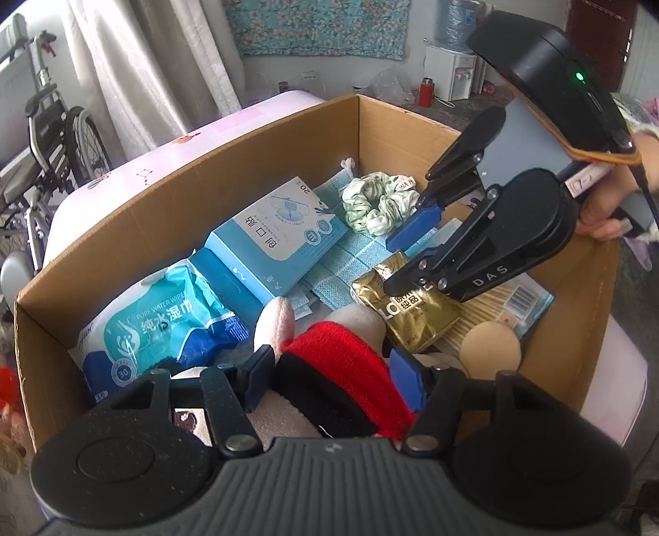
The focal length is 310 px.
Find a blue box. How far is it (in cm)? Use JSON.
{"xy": [271, 243], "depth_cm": 23.3}
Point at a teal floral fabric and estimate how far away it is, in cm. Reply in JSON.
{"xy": [266, 27], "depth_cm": 94.8}
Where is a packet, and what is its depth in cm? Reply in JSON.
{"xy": [417, 317], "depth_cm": 20.4}
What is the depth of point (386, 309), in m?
0.206
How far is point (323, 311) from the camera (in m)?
0.246
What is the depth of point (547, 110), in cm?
7.9
